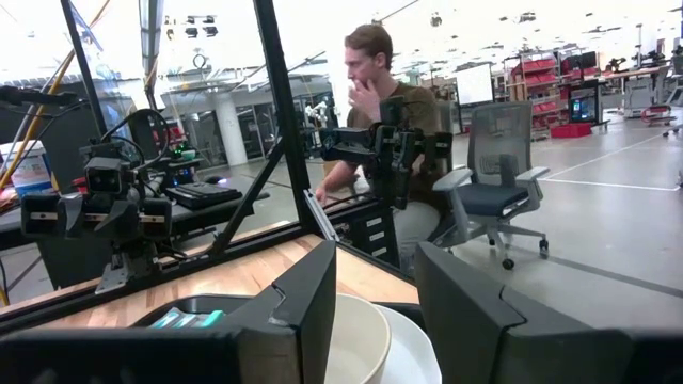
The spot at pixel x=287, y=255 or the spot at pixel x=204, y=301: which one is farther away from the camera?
The spot at pixel x=287, y=255
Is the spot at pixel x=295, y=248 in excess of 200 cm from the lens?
No
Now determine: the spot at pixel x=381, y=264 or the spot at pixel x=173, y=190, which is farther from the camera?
The spot at pixel x=173, y=190
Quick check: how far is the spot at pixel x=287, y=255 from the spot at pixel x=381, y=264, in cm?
21.4 cm
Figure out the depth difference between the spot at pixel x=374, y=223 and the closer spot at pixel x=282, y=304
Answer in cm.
81.0 cm
